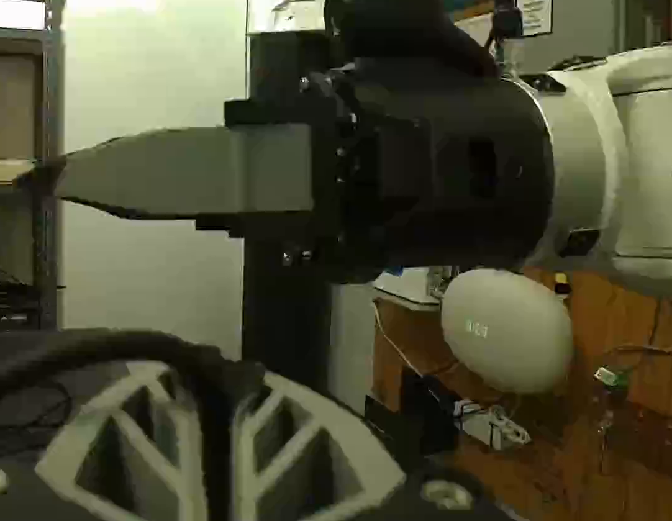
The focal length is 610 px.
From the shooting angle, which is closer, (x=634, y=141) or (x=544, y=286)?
(x=634, y=141)

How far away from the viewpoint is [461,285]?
122.0 cm

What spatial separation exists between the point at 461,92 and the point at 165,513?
16.3 cm

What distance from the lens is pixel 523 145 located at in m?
0.21

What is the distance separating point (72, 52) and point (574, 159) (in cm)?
174.8

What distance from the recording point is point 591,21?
0.90 m

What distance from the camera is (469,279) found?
3.961ft

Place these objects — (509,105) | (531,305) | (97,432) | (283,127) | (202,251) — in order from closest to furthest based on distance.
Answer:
1. (97,432)
2. (283,127)
3. (509,105)
4. (531,305)
5. (202,251)

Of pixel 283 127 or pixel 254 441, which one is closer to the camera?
pixel 254 441

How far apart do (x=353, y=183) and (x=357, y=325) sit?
169.7 cm

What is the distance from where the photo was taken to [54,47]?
1383mm

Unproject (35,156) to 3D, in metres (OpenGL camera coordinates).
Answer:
(-0.861, 0.296, -1.622)

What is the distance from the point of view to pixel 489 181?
201mm

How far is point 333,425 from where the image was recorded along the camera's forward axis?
9.8 centimetres

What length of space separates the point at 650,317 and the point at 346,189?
0.98m

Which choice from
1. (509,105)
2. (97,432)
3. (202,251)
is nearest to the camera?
(97,432)

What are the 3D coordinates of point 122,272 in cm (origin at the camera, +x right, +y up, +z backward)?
(-65.3, -4.7, -182.8)

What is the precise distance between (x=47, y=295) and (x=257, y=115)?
153.4 cm

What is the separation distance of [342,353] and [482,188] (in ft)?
5.79

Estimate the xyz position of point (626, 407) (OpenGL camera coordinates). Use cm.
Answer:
(48.9, -24.6, -105.7)

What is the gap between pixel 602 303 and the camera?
3.559 ft

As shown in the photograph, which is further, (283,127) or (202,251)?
(202,251)

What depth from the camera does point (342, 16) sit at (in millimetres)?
199
